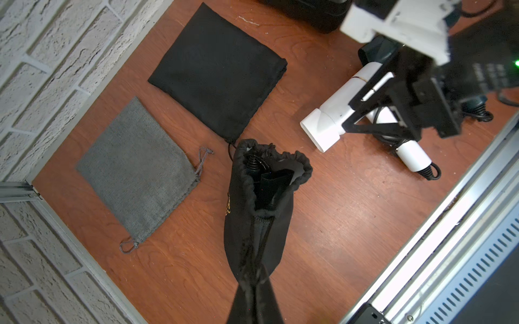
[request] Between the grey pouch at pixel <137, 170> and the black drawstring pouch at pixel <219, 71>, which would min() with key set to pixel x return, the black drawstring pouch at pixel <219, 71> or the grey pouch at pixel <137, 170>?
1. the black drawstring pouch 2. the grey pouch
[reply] 2
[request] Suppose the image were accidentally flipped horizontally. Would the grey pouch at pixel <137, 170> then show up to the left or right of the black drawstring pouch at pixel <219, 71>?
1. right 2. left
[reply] 1
